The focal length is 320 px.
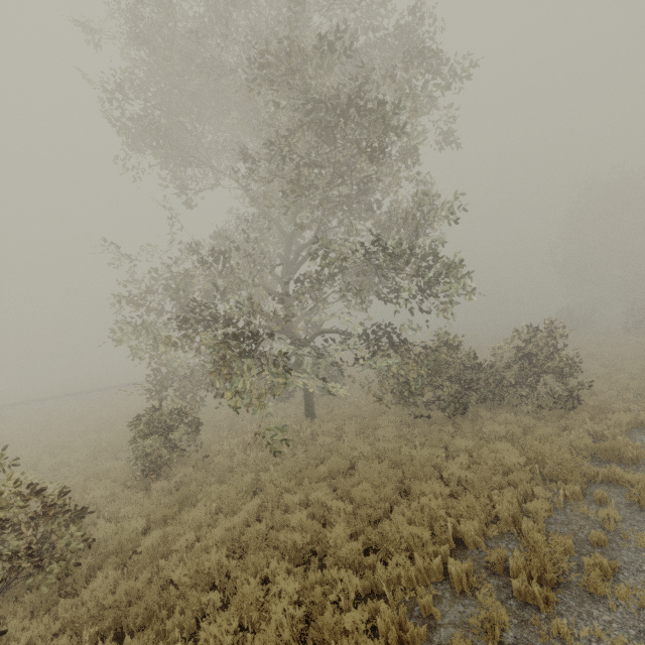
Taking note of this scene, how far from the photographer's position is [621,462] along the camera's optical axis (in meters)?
8.50

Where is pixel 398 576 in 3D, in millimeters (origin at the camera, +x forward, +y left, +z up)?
(5656, -1335, -4463)

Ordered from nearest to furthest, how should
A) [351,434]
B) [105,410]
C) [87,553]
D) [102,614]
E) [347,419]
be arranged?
1. [102,614]
2. [87,553]
3. [351,434]
4. [347,419]
5. [105,410]

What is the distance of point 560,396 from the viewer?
11703 millimetres

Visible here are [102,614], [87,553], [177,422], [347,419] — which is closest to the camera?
[102,614]

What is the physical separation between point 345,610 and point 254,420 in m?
10.9

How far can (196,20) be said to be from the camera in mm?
11211

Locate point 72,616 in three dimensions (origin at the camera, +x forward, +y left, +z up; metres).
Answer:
(5.57, 4.32, -5.07)

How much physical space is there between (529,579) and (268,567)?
4548mm

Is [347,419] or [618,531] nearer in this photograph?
[618,531]

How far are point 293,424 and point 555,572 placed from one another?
9831 millimetres

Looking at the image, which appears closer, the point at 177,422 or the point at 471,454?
the point at 471,454

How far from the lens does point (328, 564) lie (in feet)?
20.2

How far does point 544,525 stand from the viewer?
6.02 metres

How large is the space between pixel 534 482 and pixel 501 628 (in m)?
4.20

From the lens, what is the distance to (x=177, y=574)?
6047mm

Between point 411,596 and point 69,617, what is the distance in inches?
228

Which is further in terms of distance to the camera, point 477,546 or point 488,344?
point 488,344

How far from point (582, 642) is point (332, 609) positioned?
3.33 metres

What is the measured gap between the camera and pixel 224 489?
941 cm
